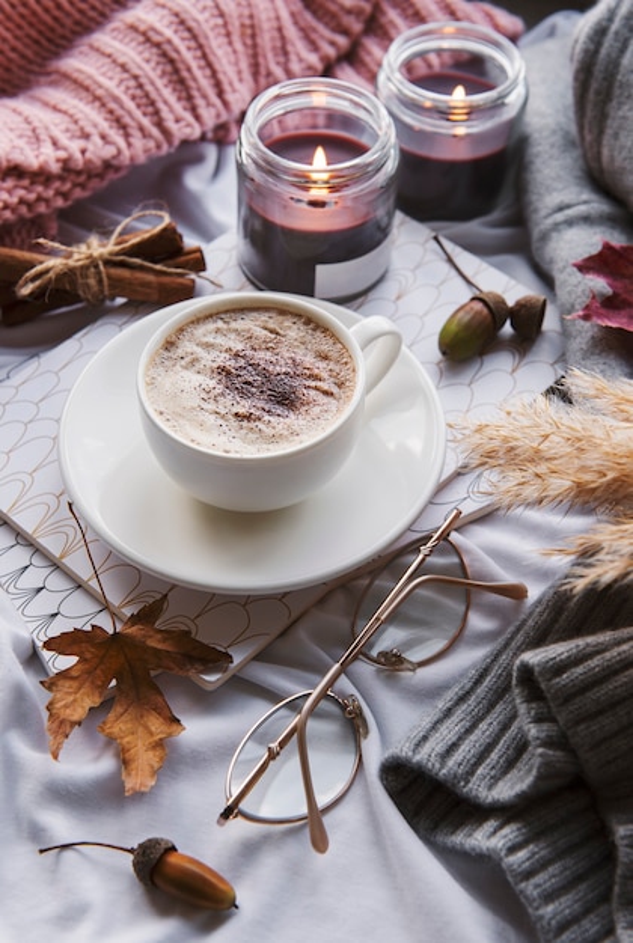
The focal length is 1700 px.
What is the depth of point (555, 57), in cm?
87.1
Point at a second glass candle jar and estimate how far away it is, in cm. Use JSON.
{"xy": [452, 116], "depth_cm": 79.2}
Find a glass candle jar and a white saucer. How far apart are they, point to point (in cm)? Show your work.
Glass candle jar: pixel (315, 189), depth ≈ 74.2 cm
White saucer: pixel (234, 537), depth ≈ 67.0 cm
Gap across the image ≈ 15.2 cm
Depth gap = 74.2 - 67.0 = 7.2 cm
Straight-line distance = √(gap across the image² + depth gap²) = √(15.2² + 7.2²) = 16.8 cm
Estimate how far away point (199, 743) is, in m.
0.643
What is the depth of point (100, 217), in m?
0.830
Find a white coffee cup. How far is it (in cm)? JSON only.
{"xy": [270, 461], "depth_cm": 63.7}
